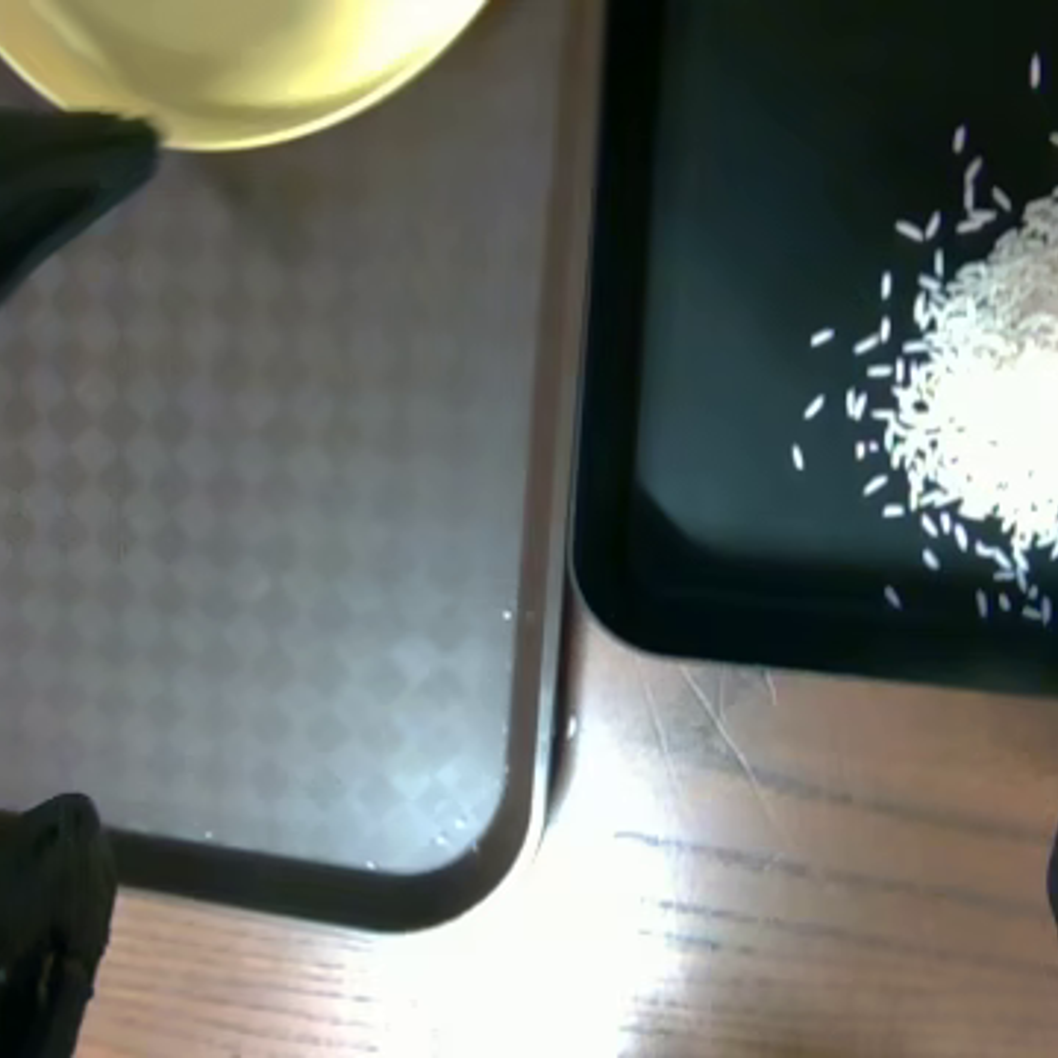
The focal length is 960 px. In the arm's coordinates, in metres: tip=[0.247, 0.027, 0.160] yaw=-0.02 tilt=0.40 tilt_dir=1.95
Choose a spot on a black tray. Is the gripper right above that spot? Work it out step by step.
Black tray: pixel (718, 559)
Going straight down, the gripper lands at: (661, 628)
Gap right in the image ≈ 0.014 m
Gap up in the image ≈ 0.015 m
Image right, in the arm's axes = (cos(yaw), sin(yaw)) = (cos(-0.02), sin(-0.02)) = (1.000, -0.020)
Image up, in the arm's axes = (-sin(yaw), cos(yaw)) = (0.020, 1.000)
Move = gap right · image right + gap up · image up = 0.014 · (1.000, -0.020) + 0.015 · (0.020, 1.000) = (0.014, 0.015) m
Target = tip + move = (0.247, 0.027) + (0.014, 0.015) = (0.261, 0.042) m
Length of the move = √(0.014² + 0.015²) = 0.021 m
Lined up (within 0.02 m)? 0.021 ≥ 0.02, so no
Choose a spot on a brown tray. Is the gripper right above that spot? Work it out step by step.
Brown tray: pixel (133, 592)
Going straight down, the gripper lands at: (661, 628)
Gap right in the image ≈ -0.163 m
Gap up in the image ≈ 0.002 m
Image right, in the arm's axes = (cos(yaw), sin(yaw)) = (cos(-0.02), sin(-0.02)) = (1.000, -0.020)
Image up, in the arm's axes = (-sin(yaw), cos(yaw)) = (0.020, 1.000)
Move = gap right · image right + gap up · image up = -0.163 · (1.000, -0.020) + 0.002 · (0.020, 1.000) = (-0.163, 0.005) m
Target = tip + move = (0.247, 0.027) + (-0.163, 0.005) = (0.084, 0.032) m
Length of the move = √((-0.163)² + 0.005²) = 0.163 m
Lined up (within 0.02 m)? 0.163 ≥ 0.02, so no
